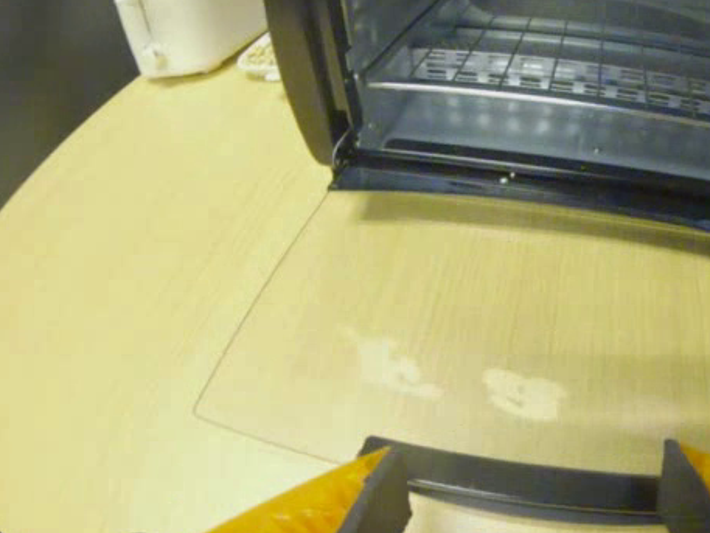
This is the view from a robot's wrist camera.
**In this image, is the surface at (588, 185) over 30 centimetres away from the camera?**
No.

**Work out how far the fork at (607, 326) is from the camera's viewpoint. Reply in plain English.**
The camera can't see the fork from here.

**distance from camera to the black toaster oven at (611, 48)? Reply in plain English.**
Roughly 31.2 centimetres from the viewpoint.

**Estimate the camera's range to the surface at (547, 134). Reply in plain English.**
Its depth is about 24.8 centimetres.

